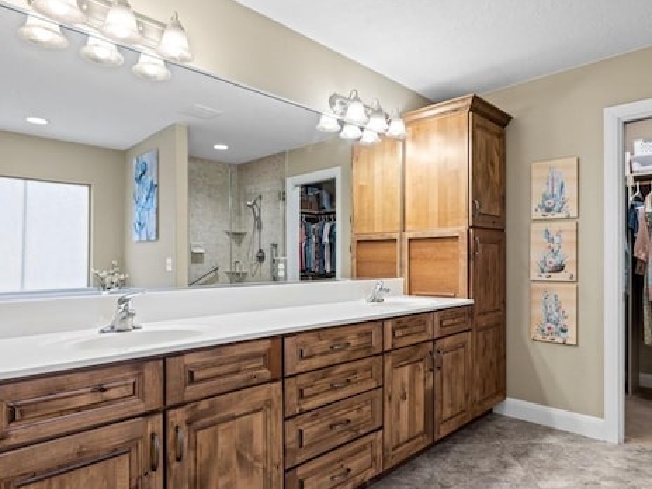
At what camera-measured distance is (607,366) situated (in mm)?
2558

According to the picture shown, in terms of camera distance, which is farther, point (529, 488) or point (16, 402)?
point (529, 488)

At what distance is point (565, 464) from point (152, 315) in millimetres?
2329

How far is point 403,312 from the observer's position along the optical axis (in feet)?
7.08

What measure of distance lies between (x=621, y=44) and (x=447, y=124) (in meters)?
1.10

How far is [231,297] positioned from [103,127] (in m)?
0.92

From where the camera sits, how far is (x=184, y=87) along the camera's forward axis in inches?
80.7

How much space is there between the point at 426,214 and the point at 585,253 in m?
1.08

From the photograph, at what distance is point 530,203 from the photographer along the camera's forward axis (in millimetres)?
2963

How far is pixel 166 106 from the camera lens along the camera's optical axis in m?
2.01

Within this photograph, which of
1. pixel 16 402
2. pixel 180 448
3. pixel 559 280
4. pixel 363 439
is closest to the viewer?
pixel 16 402

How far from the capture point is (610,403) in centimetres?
254

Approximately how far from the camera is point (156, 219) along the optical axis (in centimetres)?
198

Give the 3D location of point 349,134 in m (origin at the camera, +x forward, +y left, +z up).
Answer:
(2.81, -0.16, 0.71)

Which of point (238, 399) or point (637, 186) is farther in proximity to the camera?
point (637, 186)

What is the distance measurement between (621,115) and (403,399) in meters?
2.20

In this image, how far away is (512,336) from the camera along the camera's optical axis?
3.04 metres

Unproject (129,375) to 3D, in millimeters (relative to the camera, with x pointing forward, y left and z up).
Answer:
(1271, 561, -381)

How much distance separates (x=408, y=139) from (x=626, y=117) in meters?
1.37

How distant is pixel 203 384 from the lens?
142 centimetres

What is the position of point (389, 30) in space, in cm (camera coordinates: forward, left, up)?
(242, -36, 119)

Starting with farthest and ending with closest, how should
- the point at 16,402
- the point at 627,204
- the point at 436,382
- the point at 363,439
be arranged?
the point at 627,204
the point at 436,382
the point at 363,439
the point at 16,402

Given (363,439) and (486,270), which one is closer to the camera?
(363,439)
